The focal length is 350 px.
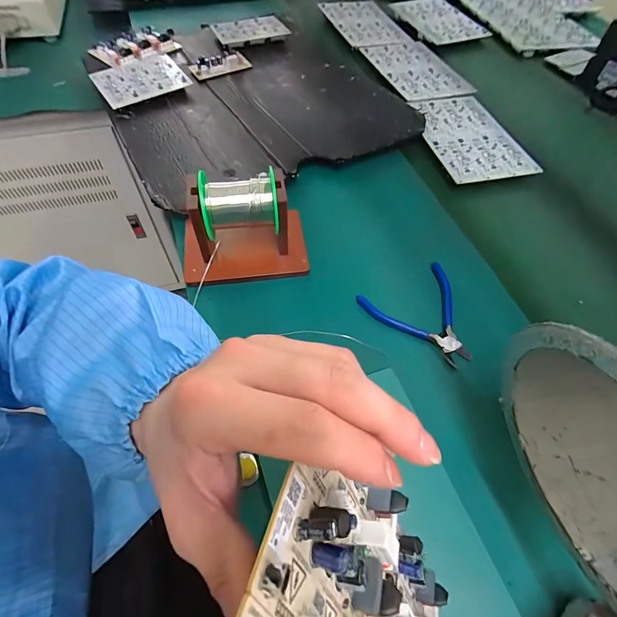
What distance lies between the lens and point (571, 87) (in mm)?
654

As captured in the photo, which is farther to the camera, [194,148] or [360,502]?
[194,148]

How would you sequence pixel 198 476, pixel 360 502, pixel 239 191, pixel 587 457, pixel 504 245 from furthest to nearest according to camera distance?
1. pixel 504 245
2. pixel 239 191
3. pixel 587 457
4. pixel 360 502
5. pixel 198 476

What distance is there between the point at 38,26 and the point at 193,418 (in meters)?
1.001

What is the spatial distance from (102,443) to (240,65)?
685 millimetres

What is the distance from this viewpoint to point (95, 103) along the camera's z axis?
596 millimetres

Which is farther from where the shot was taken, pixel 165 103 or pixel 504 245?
pixel 165 103

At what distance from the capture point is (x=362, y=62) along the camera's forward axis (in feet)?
2.127

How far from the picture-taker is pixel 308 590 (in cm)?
12.1

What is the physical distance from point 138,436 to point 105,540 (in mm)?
257

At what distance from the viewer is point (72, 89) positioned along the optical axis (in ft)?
2.156

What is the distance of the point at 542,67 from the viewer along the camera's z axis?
0.683 meters

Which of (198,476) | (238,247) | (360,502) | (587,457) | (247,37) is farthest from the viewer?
(247,37)

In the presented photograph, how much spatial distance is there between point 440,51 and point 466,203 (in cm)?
43.5

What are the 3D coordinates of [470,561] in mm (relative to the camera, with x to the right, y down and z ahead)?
(124, 193, 266)

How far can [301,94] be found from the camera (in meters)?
0.588

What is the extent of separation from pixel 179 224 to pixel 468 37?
713mm

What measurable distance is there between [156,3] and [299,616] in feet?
3.526

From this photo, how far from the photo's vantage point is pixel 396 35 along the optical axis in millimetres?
688

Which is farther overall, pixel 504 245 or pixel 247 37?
pixel 247 37

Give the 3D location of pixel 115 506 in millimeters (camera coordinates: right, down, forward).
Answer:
(-197, 202, 356)

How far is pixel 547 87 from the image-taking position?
2.162ft

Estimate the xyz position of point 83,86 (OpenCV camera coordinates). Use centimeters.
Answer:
(-42.2, -41.6, 65.1)
